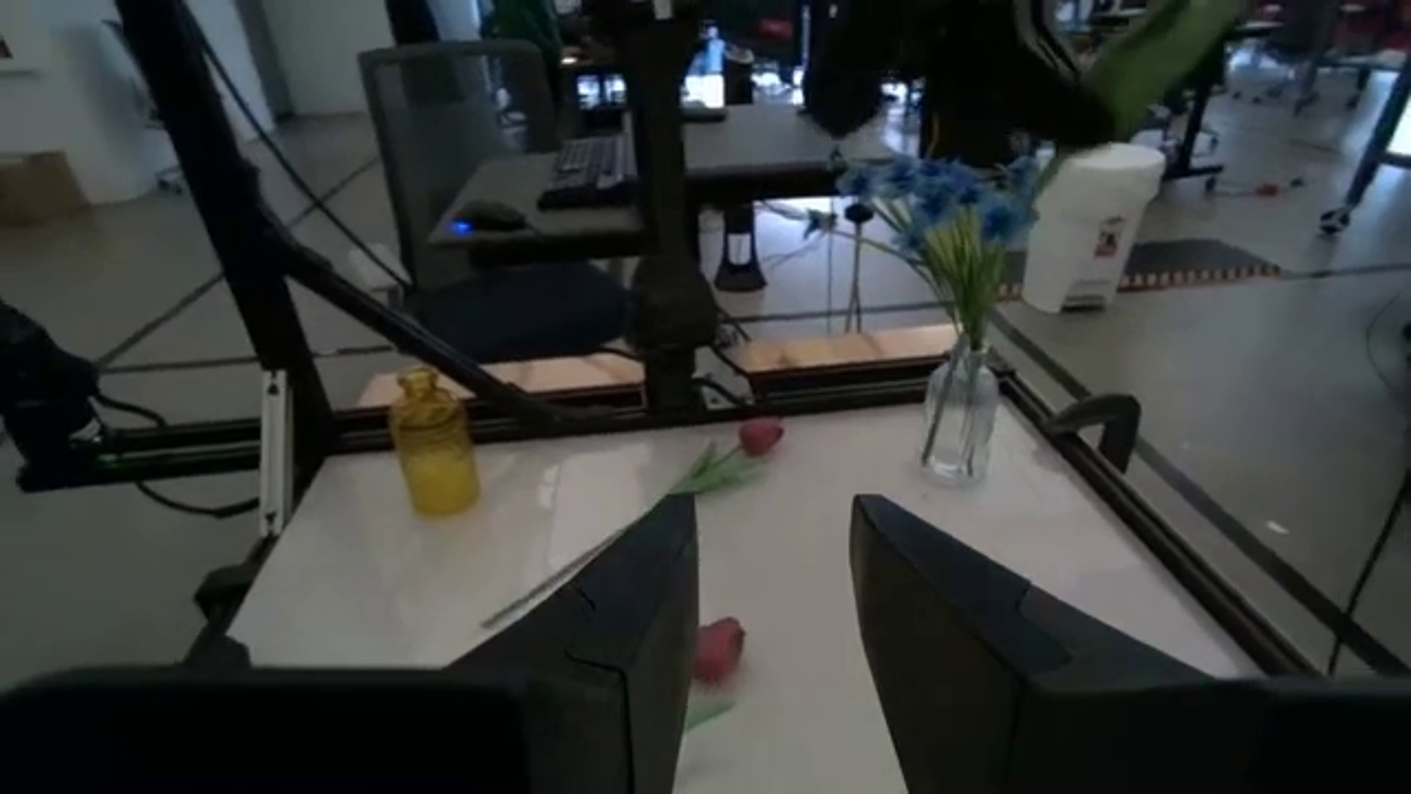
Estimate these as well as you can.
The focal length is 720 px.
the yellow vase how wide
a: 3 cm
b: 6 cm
b

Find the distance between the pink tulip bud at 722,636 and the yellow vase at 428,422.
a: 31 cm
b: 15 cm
a

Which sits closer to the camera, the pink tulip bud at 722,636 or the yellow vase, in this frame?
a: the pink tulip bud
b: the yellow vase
a

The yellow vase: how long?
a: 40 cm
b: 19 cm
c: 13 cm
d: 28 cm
c

